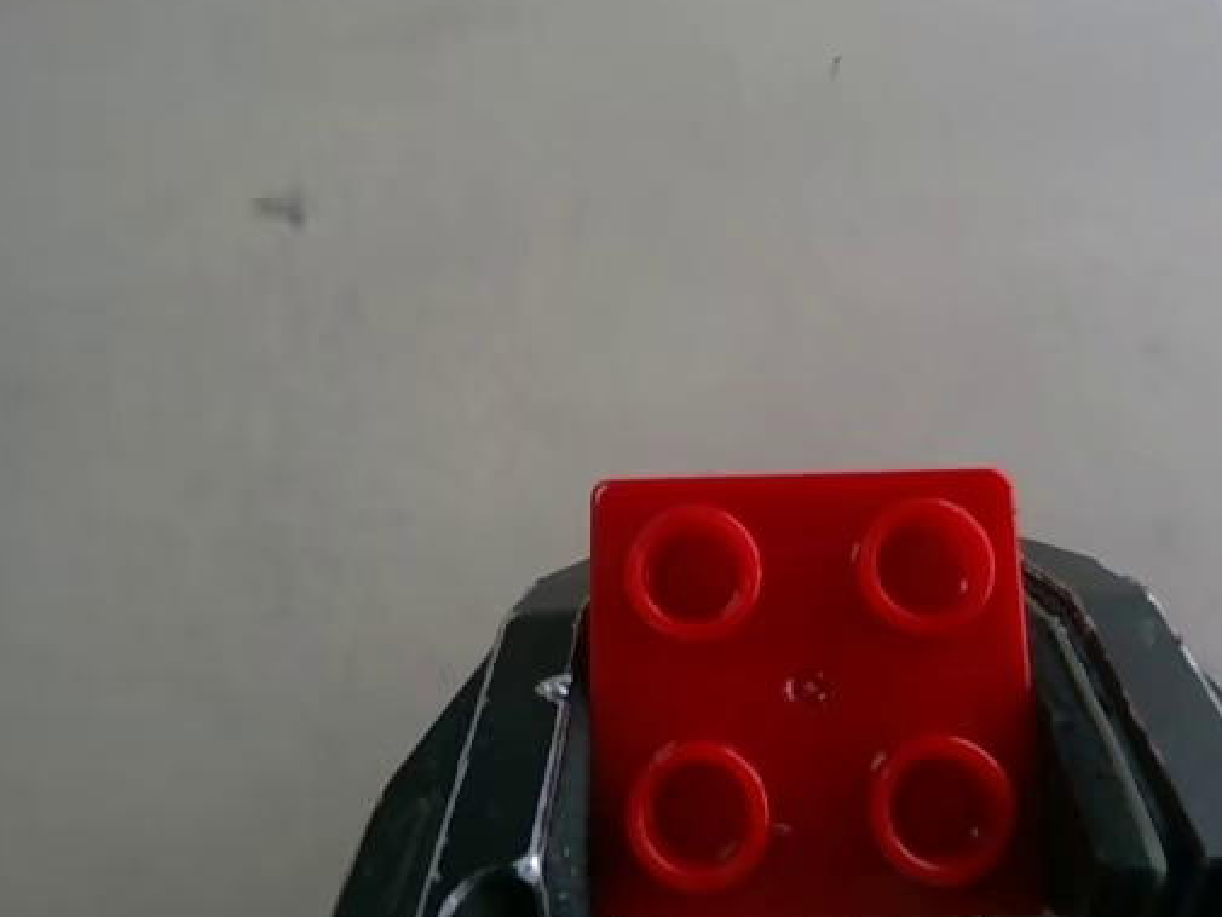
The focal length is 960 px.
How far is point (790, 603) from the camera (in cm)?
7.0
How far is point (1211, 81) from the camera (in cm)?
17.8
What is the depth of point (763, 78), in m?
0.173
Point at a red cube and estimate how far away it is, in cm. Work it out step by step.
Location: (814, 748)
Edges: (591, 704), (1029, 691)
Size in the image = √((1029 − 591)² + (704 − 691)²) = 438 px
True size ≈ 3.1 cm
Depth = focal length × true size ÷ size in the image = 960 × 3.1 ÷ 438 = 6.8 cm
